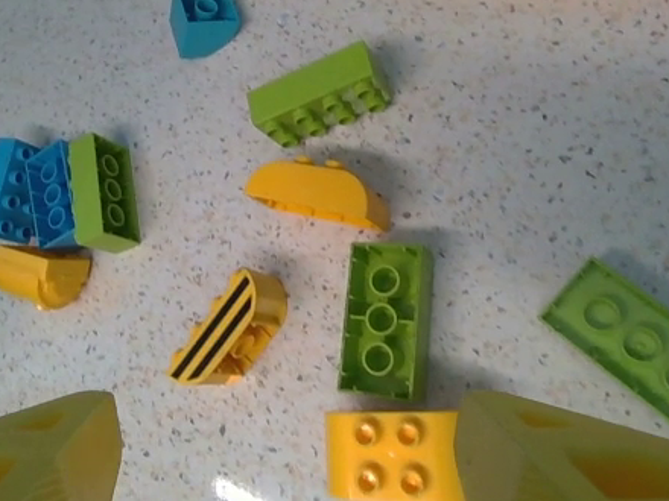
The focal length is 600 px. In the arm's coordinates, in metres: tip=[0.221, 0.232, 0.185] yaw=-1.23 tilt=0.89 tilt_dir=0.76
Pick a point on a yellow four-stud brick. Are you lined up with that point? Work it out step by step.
Yellow four-stud brick: at (396, 454)
Spot straight below the gripper: (479, 408)
Offset right in the picture ≈ -0.025 m
Offset up in the picture ≈ -0.016 m
Picture right, in the arm's axes = (cos(yaw), sin(yaw)) = (cos(-1.23), sin(-1.23)) = (0.334, -0.942)
Picture up, in the arm's axes = (-sin(yaw), cos(yaw)) = (0.942, 0.334)
Move = offset right × picture right + offset up × picture up = -0.025 × (0.334, -0.942) + (-0.016) × (0.942, 0.334) = (-0.023, 0.018) m
Target = tip + move = (0.221, 0.232) + (-0.023, 0.018) = (0.198, 0.250) m
Distance to move = √((-0.023)² + 0.018²) = 0.029 m
Lined up (within 0.02 m)? 0.029 ≥ 0.02, so no
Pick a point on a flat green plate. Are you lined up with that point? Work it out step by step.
Flat green plate: at (648, 346)
Spot straight below the gripper: (479, 408)
Offset right in the picture ≈ 0.062 m
Offset up in the picture ≈ 0.020 m
Picture right, in the arm's axes = (cos(yaw), sin(yaw)) = (cos(-1.23), sin(-1.23)) = (0.334, -0.942)
Picture up, in the arm's axes = (-sin(yaw), cos(yaw)) = (0.942, 0.334)
Move = offset right × picture right + offset up × picture up = 0.062 × (0.334, -0.942) + 0.020 × (0.942, 0.334) = (0.040, -0.052) m
Target = tip + move = (0.221, 0.232) + (0.040, -0.052) = (0.261, 0.180) m
Distance to move = √(0.040² + (-0.052)²) = 0.066 m
Lined up (within 0.02 m)? 0.066 ≥ 0.02, so no
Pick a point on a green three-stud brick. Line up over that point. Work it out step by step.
Green three-stud brick: at (383, 319)
Spot straight below the gripper: (479, 408)
Offset right in the picture ≈ -0.033 m
Offset up in the picture ≈ 0.036 m
Picture right, in the arm's axes = (cos(yaw), sin(yaw)) = (cos(-1.23), sin(-1.23)) = (0.334, -0.942)
Picture up, in the arm's axes = (-sin(yaw), cos(yaw)) = (0.942, 0.334)
Move = offset right × picture right + offset up × picture up = -0.033 × (0.334, -0.942) + 0.036 × (0.942, 0.334) = (0.023, 0.043) m
Target = tip + move = (0.221, 0.232) + (0.023, 0.043) = (0.244, 0.275) m
Distance to move = √(0.023² + 0.043²) = 0.049 m
Already lined up (within 0.02 m)? 0.049 ≥ 0.02, so no
